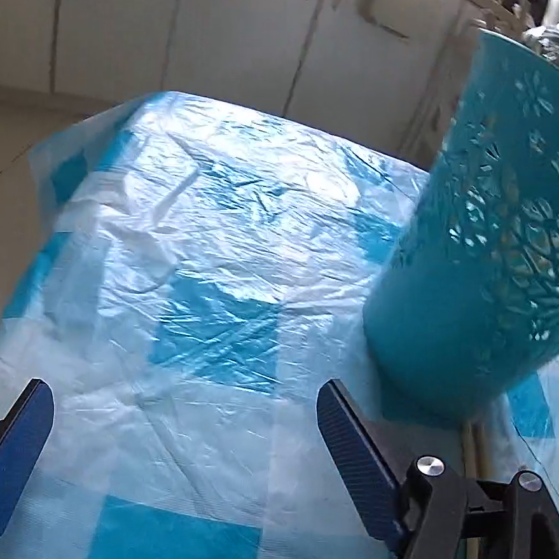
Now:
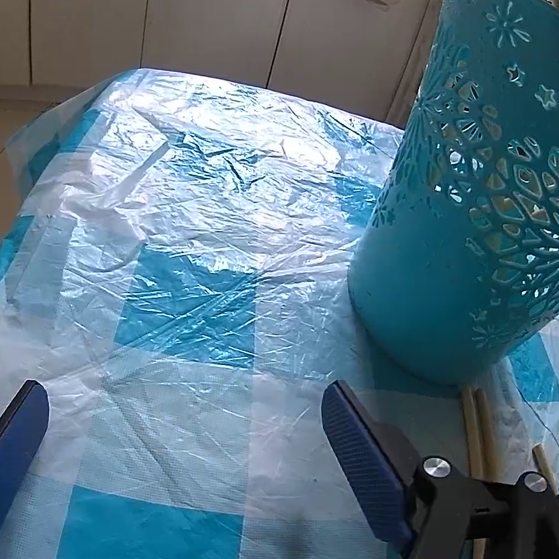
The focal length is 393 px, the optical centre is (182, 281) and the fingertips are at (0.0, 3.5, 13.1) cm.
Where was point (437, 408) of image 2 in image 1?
[437, 437]
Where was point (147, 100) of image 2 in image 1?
[178, 125]
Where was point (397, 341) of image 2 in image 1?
[405, 374]
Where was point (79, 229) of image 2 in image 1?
[114, 249]
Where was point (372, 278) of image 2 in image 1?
[386, 314]
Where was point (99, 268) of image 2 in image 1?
[134, 289]
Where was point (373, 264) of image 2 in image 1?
[388, 301]
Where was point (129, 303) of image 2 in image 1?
[162, 325]
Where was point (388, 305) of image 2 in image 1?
[400, 340]
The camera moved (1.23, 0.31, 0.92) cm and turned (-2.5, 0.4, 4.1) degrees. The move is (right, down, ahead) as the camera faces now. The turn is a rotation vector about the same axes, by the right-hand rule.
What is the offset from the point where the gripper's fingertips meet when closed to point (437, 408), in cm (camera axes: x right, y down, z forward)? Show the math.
In image 1: (437, 437)
Lens distortion: too large to triangulate
Depth by eye ~ 13.8 cm
Right of the camera ~ 11.1 cm
Down from the camera ~ 5.5 cm
From the fingertips = (right, down, depth) - fingertips = (11.1, 5.5, 13.8) - (0.0, 3.5, 13.1) = (11.1, 2.0, 0.7) cm
Is that point where the fingertips would close? no
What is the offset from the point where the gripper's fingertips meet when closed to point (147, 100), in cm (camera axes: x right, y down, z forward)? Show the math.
In image 1: (178, 125)
Lens distortion: too large to triangulate
Depth by eye ~ 27.6 cm
Right of the camera ~ -2.7 cm
Down from the camera ~ -13.8 cm
From the fingertips = (right, down, depth) - fingertips = (-2.7, -13.8, 27.6) - (0.0, 3.5, 13.1) = (-2.7, -17.3, 14.5) cm
Is that point where the fingertips would close? no
